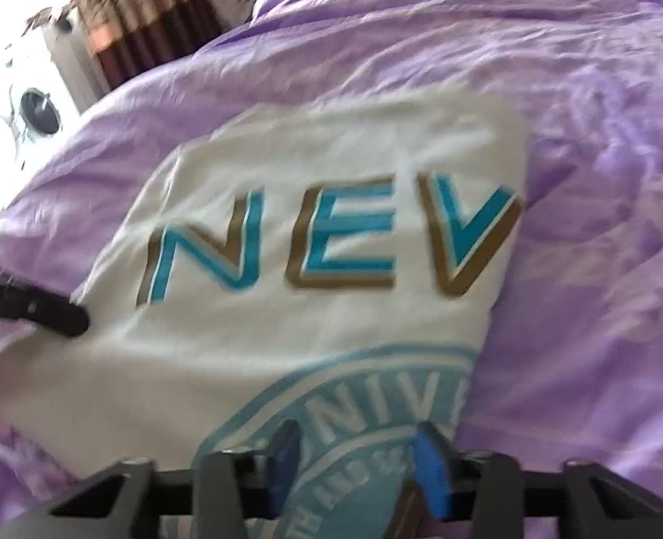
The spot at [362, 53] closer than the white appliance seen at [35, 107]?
Yes
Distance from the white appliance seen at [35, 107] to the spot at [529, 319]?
About 230.7 centimetres.
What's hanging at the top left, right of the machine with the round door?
A brown striped curtain
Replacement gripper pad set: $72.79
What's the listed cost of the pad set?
$72.79
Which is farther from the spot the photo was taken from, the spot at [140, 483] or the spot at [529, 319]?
the spot at [529, 319]
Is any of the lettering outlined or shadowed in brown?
Yes, the big letters have brown along their edges.
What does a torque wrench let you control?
It lets you tighten a fastener to a set torque.
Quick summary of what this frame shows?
A white cloth item with blue and brown lettering lies on wrinkled purple fabric, with dark gripper fingers along the bottom edge.
